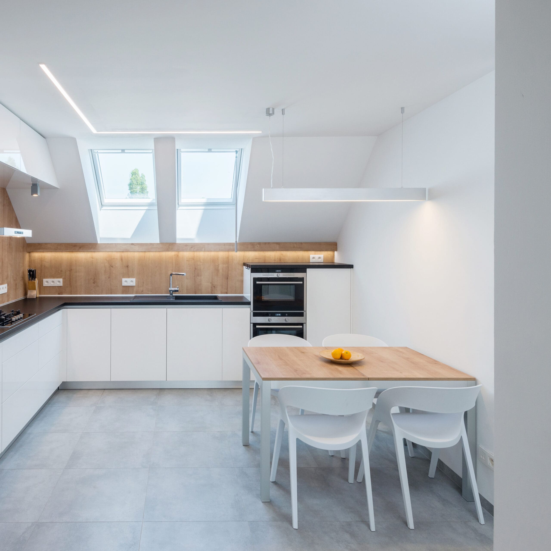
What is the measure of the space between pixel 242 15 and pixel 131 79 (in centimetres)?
108

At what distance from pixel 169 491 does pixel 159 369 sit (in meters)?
2.18

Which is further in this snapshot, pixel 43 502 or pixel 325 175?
pixel 325 175

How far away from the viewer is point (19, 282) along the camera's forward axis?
5.11 metres

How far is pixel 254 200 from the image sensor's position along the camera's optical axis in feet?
16.8

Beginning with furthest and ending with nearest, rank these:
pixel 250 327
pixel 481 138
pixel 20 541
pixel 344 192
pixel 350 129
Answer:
1. pixel 250 327
2. pixel 350 129
3. pixel 344 192
4. pixel 481 138
5. pixel 20 541

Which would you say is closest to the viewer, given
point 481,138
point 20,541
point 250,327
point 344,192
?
point 20,541

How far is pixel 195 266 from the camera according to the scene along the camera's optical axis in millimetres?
5758

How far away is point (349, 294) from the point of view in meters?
5.29

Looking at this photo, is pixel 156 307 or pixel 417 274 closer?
pixel 417 274

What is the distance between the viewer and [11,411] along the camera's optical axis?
3.31 metres

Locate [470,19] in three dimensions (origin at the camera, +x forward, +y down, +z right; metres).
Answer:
(2.13, -1.17, 0.90)

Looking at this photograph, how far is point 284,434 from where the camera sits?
368 cm

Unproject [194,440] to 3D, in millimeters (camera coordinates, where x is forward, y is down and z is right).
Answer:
(3623, 1290, -631)

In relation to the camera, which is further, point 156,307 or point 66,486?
point 156,307

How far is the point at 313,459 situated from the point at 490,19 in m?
2.88

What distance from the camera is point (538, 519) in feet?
2.42

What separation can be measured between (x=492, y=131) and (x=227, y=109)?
189 cm

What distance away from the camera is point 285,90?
10.3 ft

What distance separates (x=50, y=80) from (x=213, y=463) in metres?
2.73

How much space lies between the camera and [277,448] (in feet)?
9.57

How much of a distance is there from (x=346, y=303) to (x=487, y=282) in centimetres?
261

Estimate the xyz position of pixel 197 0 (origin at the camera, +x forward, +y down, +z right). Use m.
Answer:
(1.96, -1.16, -0.33)
